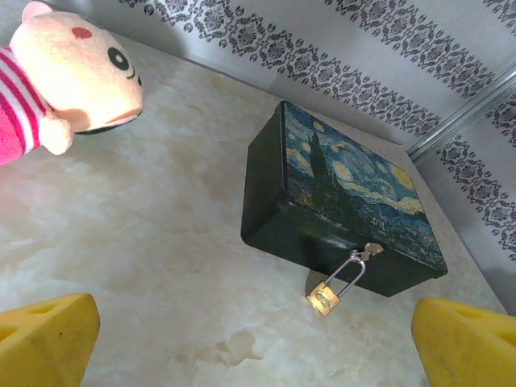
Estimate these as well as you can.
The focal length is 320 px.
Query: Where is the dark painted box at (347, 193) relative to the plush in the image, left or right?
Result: Right
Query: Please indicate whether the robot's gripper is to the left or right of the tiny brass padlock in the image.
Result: Left
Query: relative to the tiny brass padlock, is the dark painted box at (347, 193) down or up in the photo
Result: Up
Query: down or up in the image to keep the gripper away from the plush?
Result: Down
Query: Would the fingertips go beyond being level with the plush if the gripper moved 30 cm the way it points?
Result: Yes
